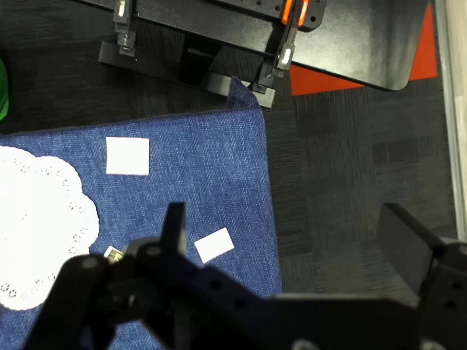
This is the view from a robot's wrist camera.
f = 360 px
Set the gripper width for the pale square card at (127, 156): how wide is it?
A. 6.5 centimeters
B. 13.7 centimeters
A
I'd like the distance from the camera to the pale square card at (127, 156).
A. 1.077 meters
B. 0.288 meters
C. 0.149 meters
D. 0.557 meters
D
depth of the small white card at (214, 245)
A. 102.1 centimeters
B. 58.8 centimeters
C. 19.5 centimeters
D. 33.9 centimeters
B
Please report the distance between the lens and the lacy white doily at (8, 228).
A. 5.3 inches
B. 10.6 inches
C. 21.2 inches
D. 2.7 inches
C
